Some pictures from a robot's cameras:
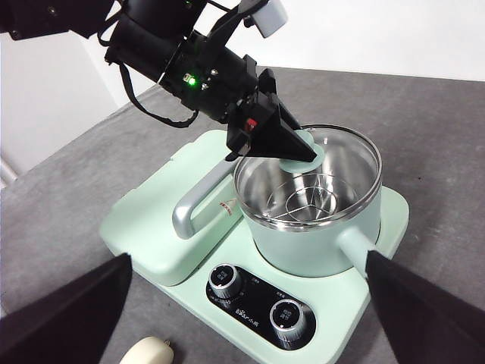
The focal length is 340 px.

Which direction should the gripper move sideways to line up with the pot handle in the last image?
right
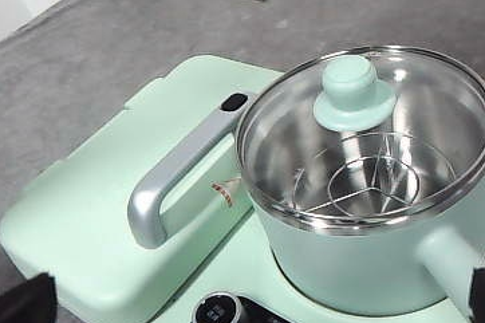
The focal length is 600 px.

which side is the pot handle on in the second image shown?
left
